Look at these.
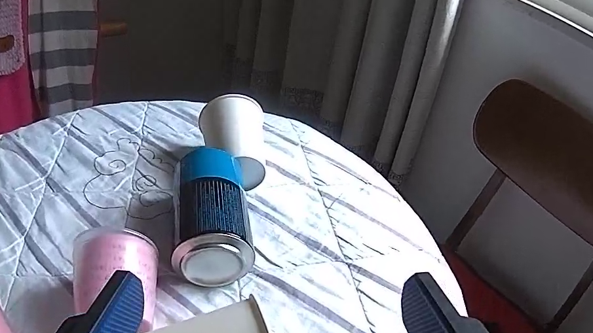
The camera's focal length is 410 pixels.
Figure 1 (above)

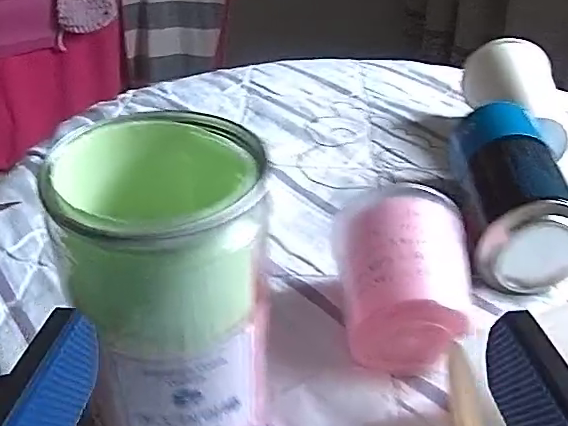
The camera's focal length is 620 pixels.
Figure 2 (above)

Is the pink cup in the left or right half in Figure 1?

left

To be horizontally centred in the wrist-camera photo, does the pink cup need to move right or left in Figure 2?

left

